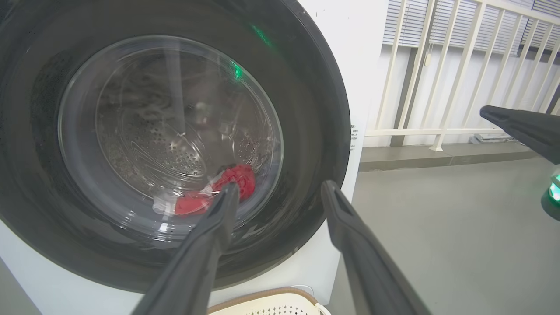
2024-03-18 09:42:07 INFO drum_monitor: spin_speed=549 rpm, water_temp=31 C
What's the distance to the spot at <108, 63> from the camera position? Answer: 0.26 m.
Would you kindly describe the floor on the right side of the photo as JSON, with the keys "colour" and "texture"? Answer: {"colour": "grey", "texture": "smooth"}
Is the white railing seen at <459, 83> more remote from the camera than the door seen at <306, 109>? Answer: Yes.
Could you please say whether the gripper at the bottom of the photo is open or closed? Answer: The gripper is open, with a gap between its two dark fingers.
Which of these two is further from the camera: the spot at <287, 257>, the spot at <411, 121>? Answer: The spot at <411, 121>.
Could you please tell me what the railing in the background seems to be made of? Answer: The railing seems to be made of metal painted white or cream.
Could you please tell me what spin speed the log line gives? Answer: The log line gives a spin speed of 549 rpm.
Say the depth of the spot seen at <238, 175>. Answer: 0.42 m.
